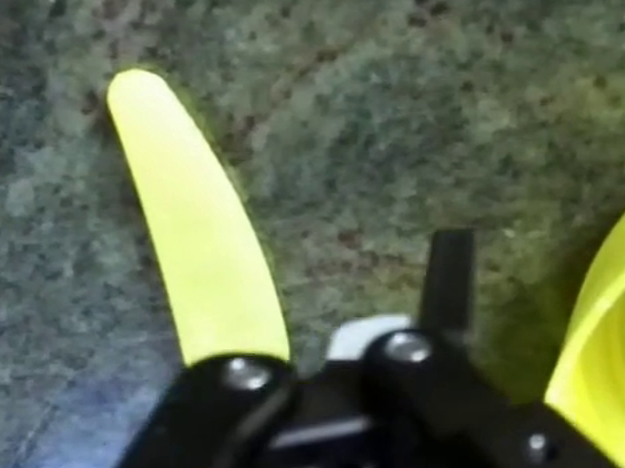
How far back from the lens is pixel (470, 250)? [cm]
around 15.2 cm
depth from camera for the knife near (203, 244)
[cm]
around 20.8 cm
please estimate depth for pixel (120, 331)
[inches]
around 8.8 in
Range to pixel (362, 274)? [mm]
around 209 mm
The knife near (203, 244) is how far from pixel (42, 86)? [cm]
around 4.3 cm
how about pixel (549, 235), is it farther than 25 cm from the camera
nope
